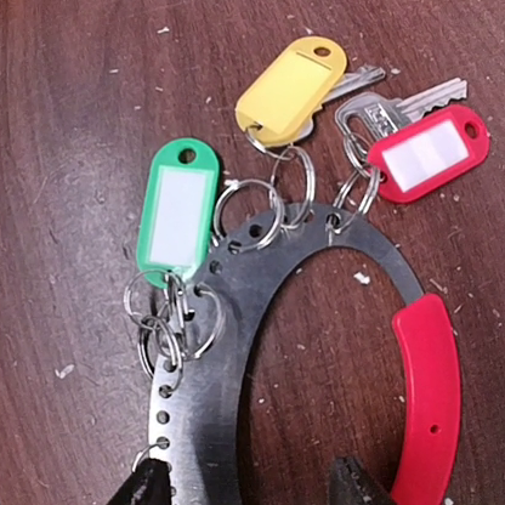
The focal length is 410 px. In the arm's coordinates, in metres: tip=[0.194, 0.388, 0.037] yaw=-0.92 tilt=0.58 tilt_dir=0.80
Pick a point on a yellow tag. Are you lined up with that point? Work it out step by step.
Yellow tag: pixel (281, 101)
Where the gripper would land: (256, 447)
Offset right in the image ≈ 0.010 m
Offset up in the image ≈ 0.109 m
Image right, in the arm's axes = (cos(yaw), sin(yaw)) = (cos(-0.92), sin(-0.92)) = (0.606, -0.796)
Image up, in the arm's axes = (-sin(yaw), cos(yaw)) = (0.796, 0.606)
Move = offset right · image right + offset up · image up = 0.010 · (0.606, -0.796) + 0.109 · (0.796, 0.606) = (0.093, 0.058) m
New position = tip + move = (0.194, 0.388) + (0.093, 0.058) = (0.287, 0.446) m
Length of the move = √(0.093² + 0.058²) = 0.110 m
Lined up (within 0.02 m)? 0.110 ≥ 0.02, so no
